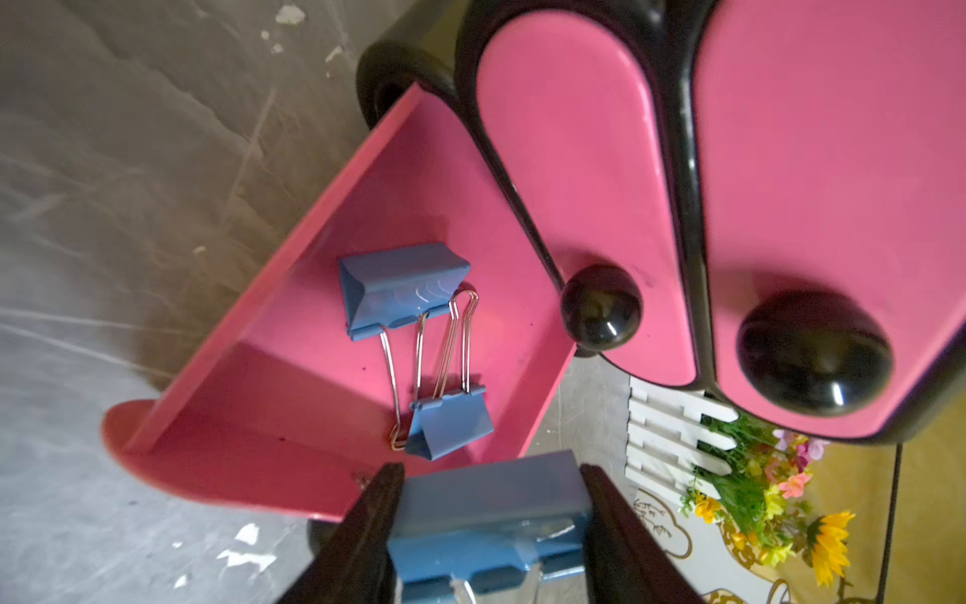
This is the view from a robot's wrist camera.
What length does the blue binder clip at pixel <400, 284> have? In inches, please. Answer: Along its longest axis, the blue binder clip at pixel <400, 284> measures 2.0 inches.
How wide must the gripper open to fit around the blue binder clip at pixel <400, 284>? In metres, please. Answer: The blue binder clip at pixel <400, 284> is roughly 0.033 metres across.
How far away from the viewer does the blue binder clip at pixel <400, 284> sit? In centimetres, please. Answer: Looking through the camera, the blue binder clip at pixel <400, 284> is about 13.3 centimetres away.
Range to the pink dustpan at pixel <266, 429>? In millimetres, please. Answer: The range from the camera to the pink dustpan at pixel <266, 429> is 129 millimetres.
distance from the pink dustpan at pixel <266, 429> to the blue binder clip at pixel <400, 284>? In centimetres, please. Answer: A straight line from the pink dustpan at pixel <266, 429> to the blue binder clip at pixel <400, 284> would be 7.3 centimetres long.
